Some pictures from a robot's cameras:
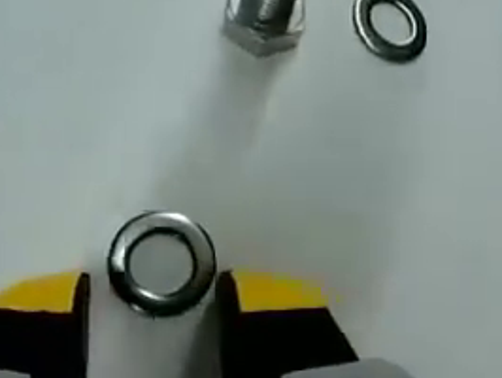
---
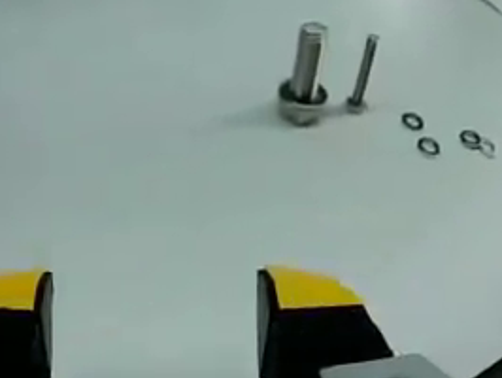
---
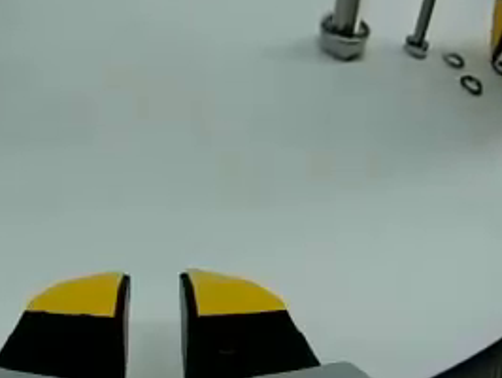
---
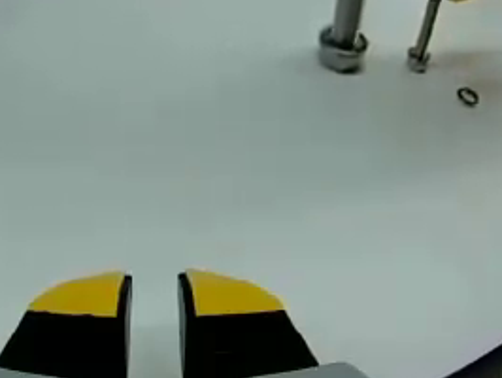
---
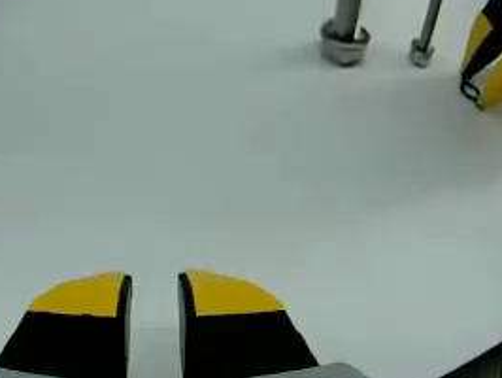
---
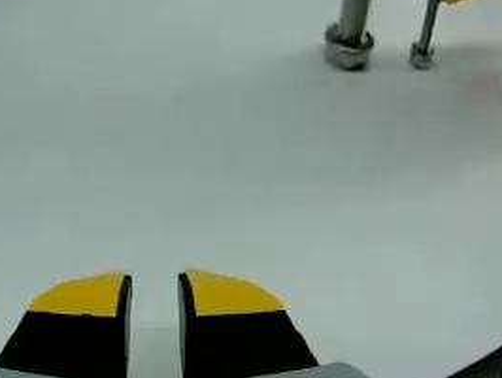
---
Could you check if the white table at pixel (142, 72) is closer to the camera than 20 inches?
Yes.
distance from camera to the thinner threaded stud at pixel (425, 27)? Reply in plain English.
The estimated depth of the thinner threaded stud at pixel (425, 27) from the camera is 10.0 inches.
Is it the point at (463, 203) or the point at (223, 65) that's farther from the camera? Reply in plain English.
As for the point at (463, 203) and the point at (223, 65), the farther away is the point at (223, 65).
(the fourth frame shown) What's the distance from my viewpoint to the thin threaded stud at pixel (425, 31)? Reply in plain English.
The camera sees the thin threaded stud at pixel (425, 31) at a depth of 10.0 inches.
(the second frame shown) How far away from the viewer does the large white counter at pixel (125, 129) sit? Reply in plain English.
Looking through the camera, the large white counter at pixel (125, 129) is about 10.3 inches away.
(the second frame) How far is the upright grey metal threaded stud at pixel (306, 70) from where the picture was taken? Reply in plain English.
From the look of it, the upright grey metal threaded stud at pixel (306, 70) is 10.1 inches from the camera.
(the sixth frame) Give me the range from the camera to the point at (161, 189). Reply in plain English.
The point at (161, 189) is at a depth of 7.9 inches.
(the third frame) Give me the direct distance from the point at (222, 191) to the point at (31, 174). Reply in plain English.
Taking depth into account, the point at (222, 191) and the point at (31, 174) are 4.1 inches apart.
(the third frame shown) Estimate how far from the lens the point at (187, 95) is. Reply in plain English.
The z-distance from the camera to the point at (187, 95) is 9.2 inches.
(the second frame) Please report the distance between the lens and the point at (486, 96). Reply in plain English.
In camera coordinates, the point at (486, 96) has a depth of 13.0 inches.
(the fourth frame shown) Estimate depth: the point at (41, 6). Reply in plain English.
The z-distance from the camera to the point at (41, 6) is 12.0 inches.
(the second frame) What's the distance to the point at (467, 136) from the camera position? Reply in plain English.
The point at (467, 136) is at a depth of 11.4 inches.
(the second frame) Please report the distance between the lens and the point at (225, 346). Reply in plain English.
The camera sees the point at (225, 346) at a depth of 7.0 inches.
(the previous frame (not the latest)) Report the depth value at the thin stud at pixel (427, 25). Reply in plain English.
Seen from the camera, the thin stud at pixel (427, 25) lies at a depth of 9.9 inches.
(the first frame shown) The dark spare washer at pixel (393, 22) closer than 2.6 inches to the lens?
No.
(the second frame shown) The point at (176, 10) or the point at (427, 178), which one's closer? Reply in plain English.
Between the point at (427, 178) and the point at (176, 10), the one closer to the camera is the point at (427, 178).
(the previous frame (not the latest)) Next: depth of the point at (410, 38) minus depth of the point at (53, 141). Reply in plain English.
Depth-wise, the point at (410, 38) exceeds the point at (53, 141) by 3.1 inches.
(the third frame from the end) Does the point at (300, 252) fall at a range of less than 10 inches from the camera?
Yes.
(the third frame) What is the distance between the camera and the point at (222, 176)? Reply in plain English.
The z-distance from the camera to the point at (222, 176) is 8.0 inches.
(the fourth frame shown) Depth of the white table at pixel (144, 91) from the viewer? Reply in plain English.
The estimated depth of the white table at pixel (144, 91) from the camera is 9.6 inches.
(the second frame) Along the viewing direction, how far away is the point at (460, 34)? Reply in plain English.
The depth of the point at (460, 34) is 16.2 inches.
